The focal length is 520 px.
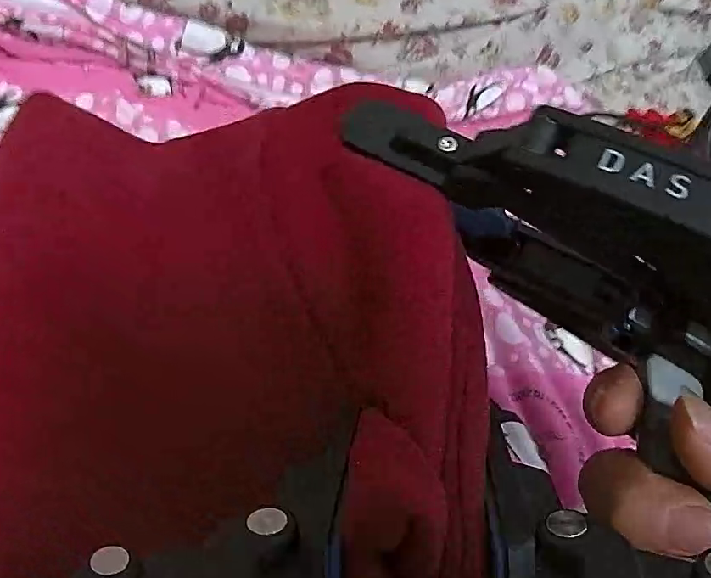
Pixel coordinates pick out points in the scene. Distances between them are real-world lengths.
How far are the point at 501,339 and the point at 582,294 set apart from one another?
0.406 feet

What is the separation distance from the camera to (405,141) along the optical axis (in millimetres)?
143

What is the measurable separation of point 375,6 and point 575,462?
0.363 m

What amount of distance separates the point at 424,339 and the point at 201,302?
0.076 metres

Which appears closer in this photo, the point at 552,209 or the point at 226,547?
the point at 226,547

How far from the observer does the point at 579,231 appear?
11.5 centimetres

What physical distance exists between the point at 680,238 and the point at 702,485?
0.198 feet

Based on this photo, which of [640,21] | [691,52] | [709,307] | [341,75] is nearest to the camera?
[709,307]

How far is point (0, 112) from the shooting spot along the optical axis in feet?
0.883

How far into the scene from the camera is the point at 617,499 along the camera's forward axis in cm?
10.5

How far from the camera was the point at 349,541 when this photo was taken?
0.080 meters

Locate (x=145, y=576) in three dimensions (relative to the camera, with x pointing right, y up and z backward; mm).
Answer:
(-34, -44, -67)

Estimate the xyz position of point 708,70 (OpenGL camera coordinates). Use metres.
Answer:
(0.550, 0.355, -0.636)

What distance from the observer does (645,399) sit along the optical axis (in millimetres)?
118

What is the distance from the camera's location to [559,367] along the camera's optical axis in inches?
10.91

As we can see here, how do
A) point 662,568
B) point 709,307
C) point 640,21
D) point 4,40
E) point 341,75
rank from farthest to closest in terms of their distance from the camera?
point 640,21
point 341,75
point 4,40
point 709,307
point 662,568

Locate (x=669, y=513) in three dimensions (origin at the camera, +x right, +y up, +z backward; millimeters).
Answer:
(70, -52, -95)

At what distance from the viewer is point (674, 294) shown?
4.24 inches

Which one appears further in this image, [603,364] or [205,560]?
[603,364]

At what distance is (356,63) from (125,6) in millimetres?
187

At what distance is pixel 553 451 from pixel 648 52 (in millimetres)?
532

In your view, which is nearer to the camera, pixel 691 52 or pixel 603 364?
pixel 603 364

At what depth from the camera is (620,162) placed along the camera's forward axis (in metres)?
0.097
